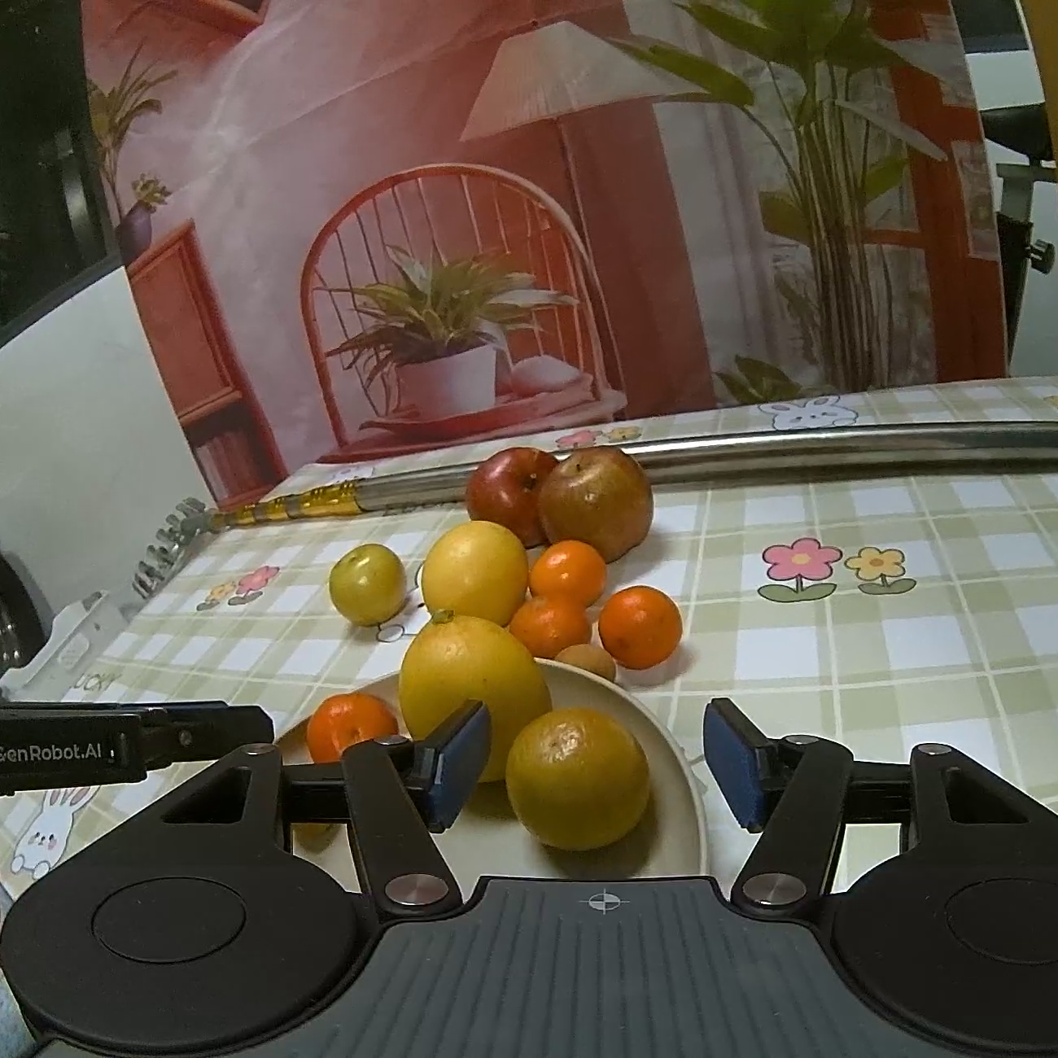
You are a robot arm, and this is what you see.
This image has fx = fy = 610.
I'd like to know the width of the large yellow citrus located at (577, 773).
~4.4 cm
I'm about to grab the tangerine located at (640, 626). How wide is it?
~3.5 cm
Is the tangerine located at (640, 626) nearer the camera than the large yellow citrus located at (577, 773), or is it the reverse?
the large yellow citrus
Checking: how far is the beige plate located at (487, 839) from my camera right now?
~20.0 cm
